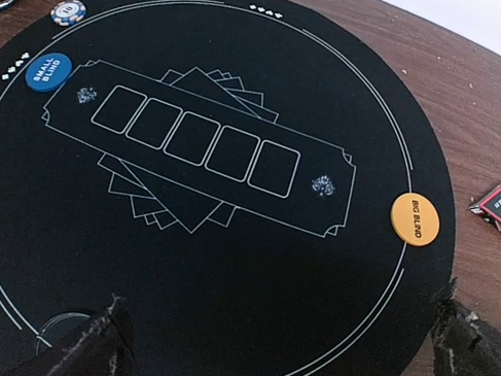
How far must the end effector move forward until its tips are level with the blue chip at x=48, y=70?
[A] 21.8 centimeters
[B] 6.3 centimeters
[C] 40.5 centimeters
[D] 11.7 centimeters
[A] 21.8 centimeters
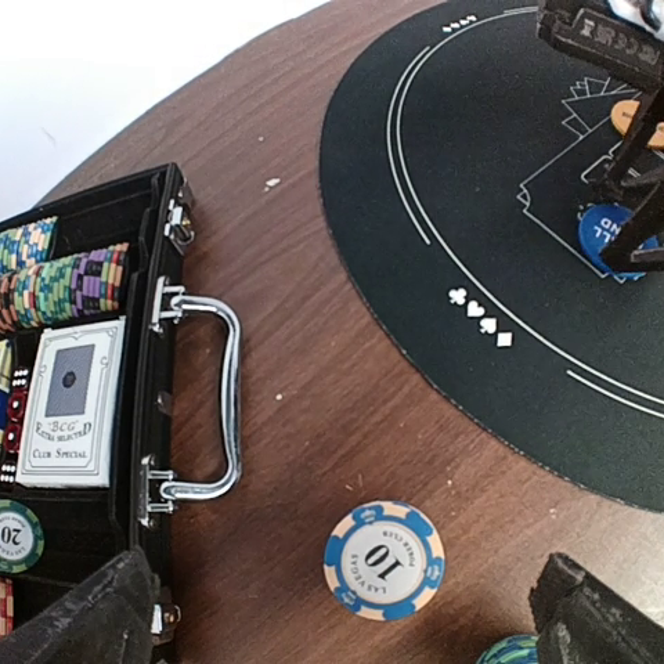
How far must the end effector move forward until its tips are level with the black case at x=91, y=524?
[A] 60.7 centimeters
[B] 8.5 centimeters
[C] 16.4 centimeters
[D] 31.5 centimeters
[B] 8.5 centimeters
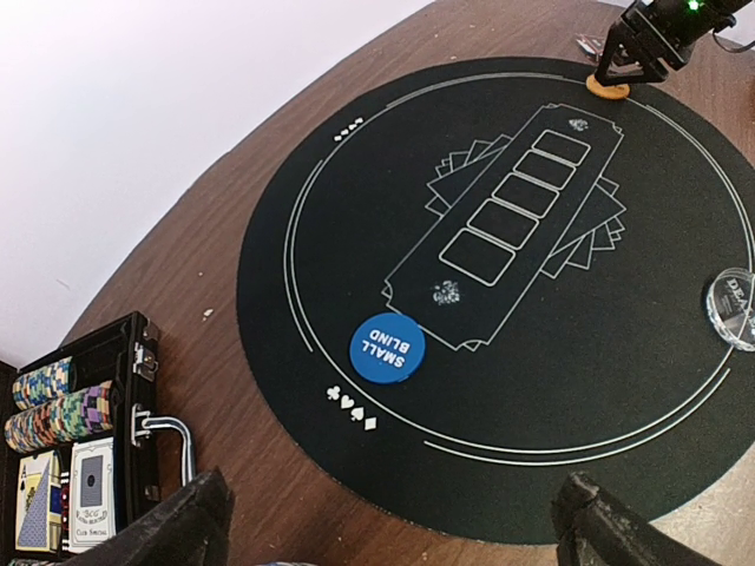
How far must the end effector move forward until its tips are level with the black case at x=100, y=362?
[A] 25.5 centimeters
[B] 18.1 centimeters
[B] 18.1 centimeters
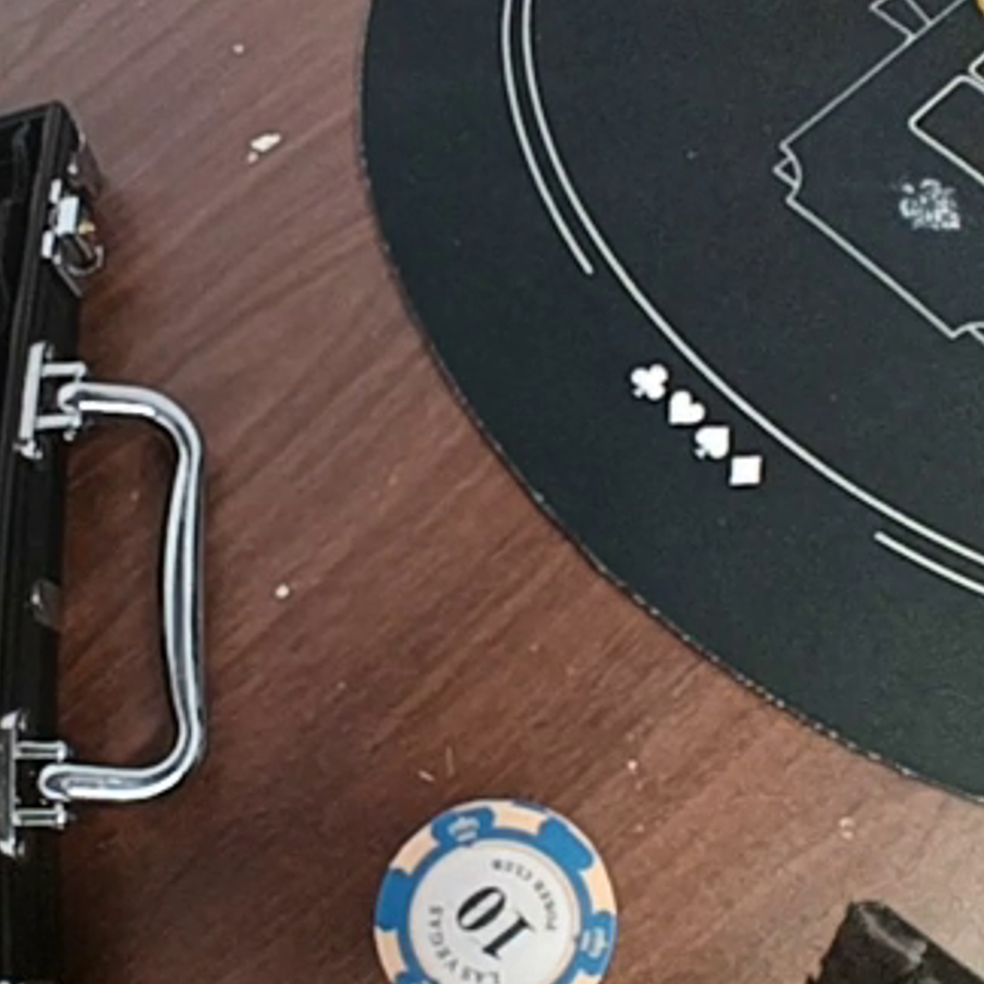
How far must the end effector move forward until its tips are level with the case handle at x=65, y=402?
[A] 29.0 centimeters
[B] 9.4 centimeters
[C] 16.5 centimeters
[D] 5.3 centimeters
[C] 16.5 centimeters
